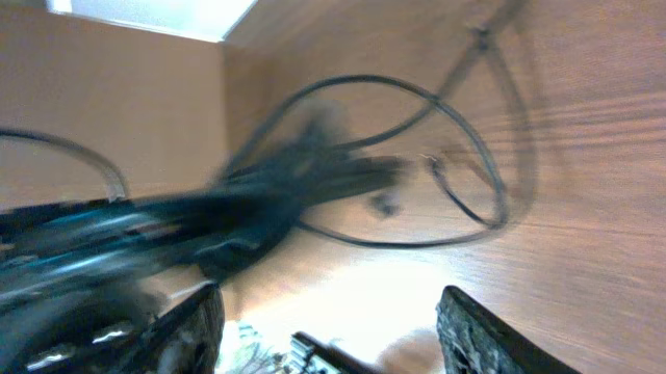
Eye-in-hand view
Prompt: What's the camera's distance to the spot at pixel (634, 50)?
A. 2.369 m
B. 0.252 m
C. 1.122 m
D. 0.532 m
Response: B

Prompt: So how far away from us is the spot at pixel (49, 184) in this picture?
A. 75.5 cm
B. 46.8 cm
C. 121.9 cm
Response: A

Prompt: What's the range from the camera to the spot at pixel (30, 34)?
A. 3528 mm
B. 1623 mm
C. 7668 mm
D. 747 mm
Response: D

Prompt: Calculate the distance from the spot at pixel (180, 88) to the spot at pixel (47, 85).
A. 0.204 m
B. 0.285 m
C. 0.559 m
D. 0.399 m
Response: B

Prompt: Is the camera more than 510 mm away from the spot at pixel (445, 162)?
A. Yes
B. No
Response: B

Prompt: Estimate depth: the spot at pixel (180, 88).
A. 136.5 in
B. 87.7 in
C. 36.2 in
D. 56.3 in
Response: C

